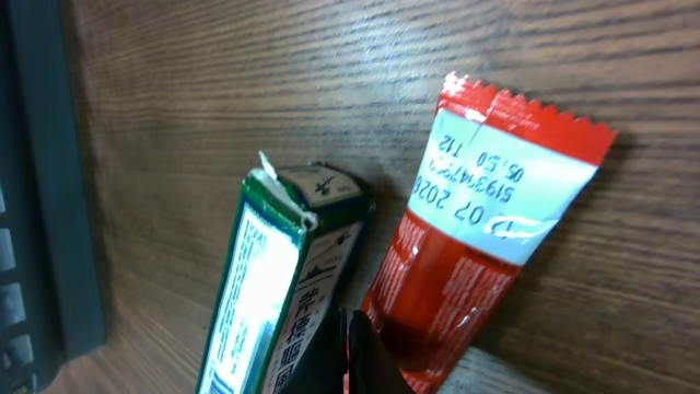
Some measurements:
How far off is the spot at (x=65, y=316) from whoever took this picture, in centimeters?
~25.3 centimetres

Find the distance between the spot at (x=72, y=263) and the camera. Give it in centimeters.
~25.5 centimetres

What's the z-distance of the spot at (x=640, y=304) from the camera, in centimeters?
~7.1 centimetres

Relative to the spot at (x=284, y=284), how far back does the spot at (x=245, y=57) sit, in centimeters?
~4.3 centimetres

Can you tell how far the spot at (x=412, y=235) is from the camera, in centimeters?
~8.6 centimetres

From where this photo was taken, how far away is the spot at (x=471, y=51), in centimeters?
~8.3 centimetres

